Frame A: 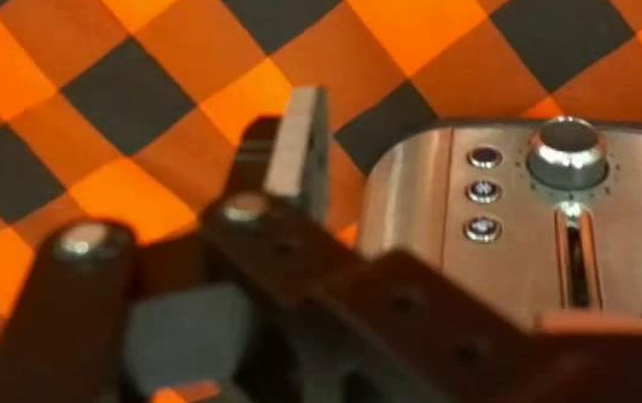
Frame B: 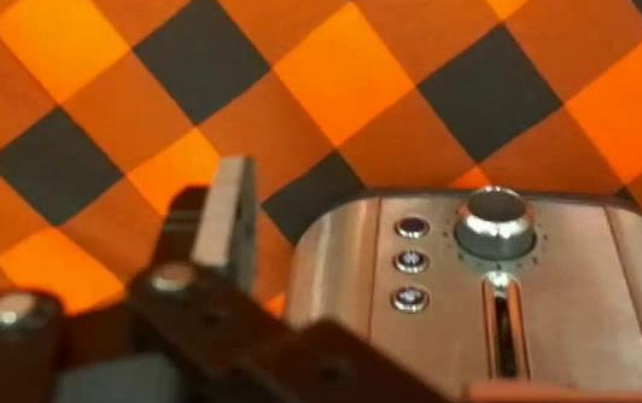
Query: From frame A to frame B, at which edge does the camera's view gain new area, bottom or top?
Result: top
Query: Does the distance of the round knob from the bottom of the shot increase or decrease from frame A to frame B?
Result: decrease
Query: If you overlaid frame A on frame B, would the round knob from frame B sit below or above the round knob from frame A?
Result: below
